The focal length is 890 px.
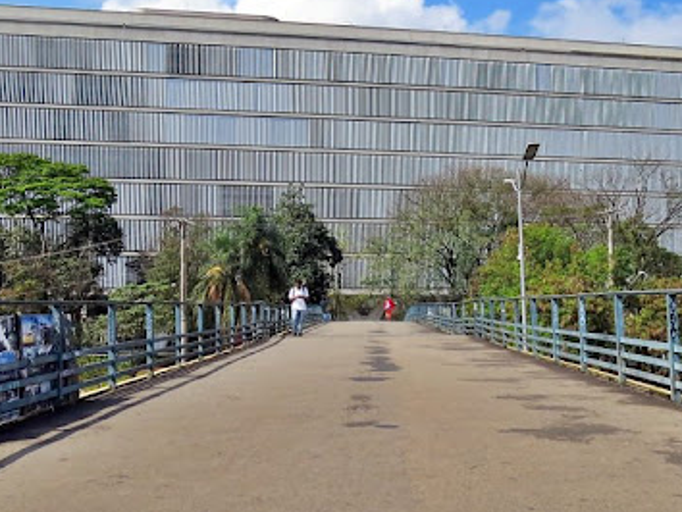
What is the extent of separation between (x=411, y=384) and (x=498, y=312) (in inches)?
611

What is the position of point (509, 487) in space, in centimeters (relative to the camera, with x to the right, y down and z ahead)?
(119, 163, 633)

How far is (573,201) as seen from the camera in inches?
2381

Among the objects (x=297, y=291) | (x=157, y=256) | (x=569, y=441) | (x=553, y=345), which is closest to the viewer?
(x=569, y=441)

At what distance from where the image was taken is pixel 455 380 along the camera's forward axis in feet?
48.5

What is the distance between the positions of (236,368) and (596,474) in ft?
38.9

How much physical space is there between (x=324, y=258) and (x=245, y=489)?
71117mm

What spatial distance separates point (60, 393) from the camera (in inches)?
436

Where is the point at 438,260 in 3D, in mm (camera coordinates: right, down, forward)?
(7060, 331, 64515)

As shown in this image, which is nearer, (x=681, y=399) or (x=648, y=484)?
(x=648, y=484)

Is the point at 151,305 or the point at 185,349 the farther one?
the point at 185,349

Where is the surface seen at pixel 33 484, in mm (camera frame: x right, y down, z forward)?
(-2345, 1739, 6828)

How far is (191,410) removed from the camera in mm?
10976

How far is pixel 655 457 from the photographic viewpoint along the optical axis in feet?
24.5

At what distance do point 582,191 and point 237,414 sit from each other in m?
59.9

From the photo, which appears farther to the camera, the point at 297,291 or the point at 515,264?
the point at 515,264

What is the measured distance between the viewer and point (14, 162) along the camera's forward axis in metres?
64.7

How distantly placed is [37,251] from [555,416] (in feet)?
184

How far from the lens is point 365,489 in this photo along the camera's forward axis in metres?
6.33

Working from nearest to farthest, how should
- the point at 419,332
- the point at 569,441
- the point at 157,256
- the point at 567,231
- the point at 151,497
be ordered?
the point at 151,497, the point at 569,441, the point at 419,332, the point at 567,231, the point at 157,256

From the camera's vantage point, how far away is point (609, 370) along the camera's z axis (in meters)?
15.5

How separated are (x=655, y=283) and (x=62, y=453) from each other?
26397 millimetres

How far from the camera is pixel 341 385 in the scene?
544 inches
